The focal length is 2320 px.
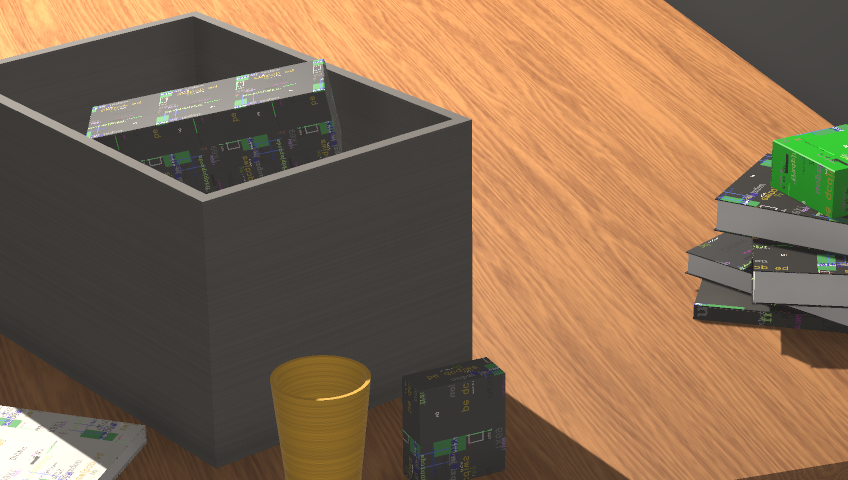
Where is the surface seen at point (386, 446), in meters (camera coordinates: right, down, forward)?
(-0.029, 0.160, 1.804)

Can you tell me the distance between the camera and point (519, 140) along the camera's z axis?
95.11 inches

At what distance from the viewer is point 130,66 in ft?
6.78

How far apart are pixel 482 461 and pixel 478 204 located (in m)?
0.54

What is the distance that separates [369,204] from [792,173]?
1.364 feet

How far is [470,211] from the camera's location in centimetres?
187.0

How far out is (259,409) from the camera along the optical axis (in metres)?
1.78

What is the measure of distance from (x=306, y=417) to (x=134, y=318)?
0.22m

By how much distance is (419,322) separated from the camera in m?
1.87

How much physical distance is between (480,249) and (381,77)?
497 millimetres

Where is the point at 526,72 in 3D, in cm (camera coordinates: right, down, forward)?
(11.5, -18.8, 261.3)

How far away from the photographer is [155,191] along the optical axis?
1735mm

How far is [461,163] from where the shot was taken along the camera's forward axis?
1847 millimetres

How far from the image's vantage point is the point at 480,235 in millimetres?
2186

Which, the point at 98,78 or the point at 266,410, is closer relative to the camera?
the point at 266,410

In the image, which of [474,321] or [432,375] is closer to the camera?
[432,375]
